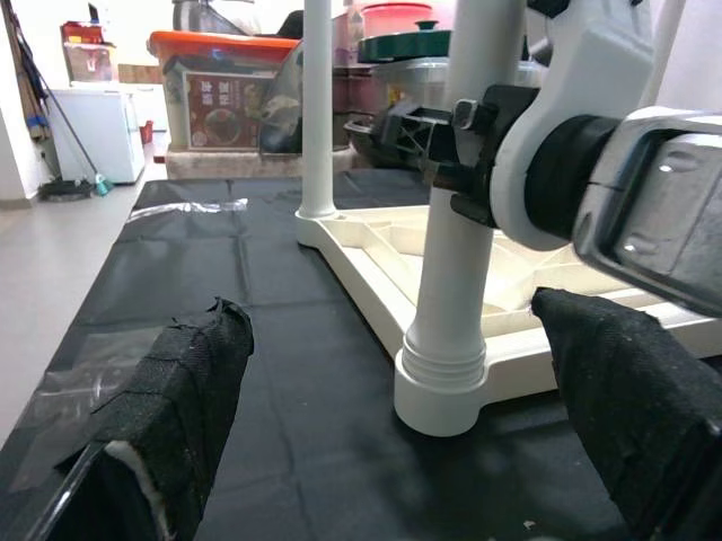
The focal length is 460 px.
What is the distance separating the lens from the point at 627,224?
134mm

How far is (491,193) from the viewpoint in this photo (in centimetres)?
17.3

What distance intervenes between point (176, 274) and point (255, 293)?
9.4 centimetres

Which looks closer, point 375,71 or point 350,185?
point 350,185

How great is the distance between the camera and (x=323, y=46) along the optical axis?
455 mm

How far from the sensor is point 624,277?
136mm

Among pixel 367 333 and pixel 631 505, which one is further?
pixel 367 333

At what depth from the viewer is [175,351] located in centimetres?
7.6

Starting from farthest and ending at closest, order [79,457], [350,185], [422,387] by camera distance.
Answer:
[350,185]
[422,387]
[79,457]

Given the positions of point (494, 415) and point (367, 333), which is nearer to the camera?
point (494, 415)

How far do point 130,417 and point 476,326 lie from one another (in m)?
0.196

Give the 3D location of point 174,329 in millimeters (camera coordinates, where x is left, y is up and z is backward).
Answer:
(35, -11, -84)

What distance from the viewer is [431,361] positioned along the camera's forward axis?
0.246 metres

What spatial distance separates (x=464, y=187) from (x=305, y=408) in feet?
0.553

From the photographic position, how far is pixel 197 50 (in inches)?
43.39

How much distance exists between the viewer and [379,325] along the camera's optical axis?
353 millimetres

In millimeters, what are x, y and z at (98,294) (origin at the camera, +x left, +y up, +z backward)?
(242, -24, -416)

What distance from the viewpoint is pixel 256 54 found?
1.142 metres

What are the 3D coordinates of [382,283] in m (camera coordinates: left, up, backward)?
(-0.014, -0.013, -0.387)

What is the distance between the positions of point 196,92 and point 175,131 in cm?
11.6

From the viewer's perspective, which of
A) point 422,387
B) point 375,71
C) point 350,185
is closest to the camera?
point 422,387

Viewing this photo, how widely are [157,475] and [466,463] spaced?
21.0 centimetres

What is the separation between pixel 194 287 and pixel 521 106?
0.352 m
